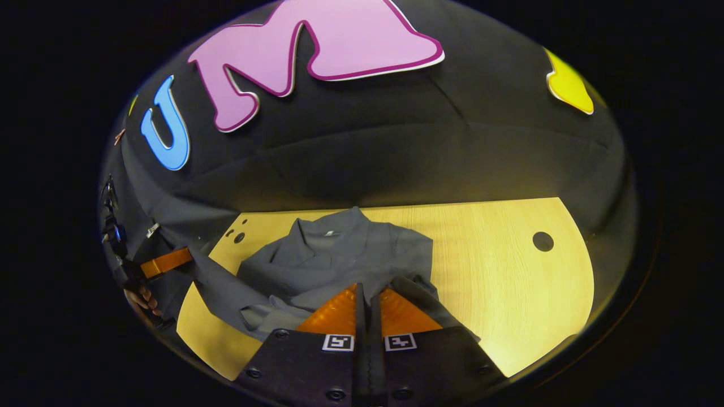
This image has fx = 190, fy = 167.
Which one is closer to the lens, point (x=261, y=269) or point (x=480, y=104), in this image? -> Point (x=480, y=104) sits closer.
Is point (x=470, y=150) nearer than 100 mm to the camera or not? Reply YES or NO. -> NO
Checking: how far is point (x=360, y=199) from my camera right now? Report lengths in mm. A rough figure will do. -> 400 mm, roughly.
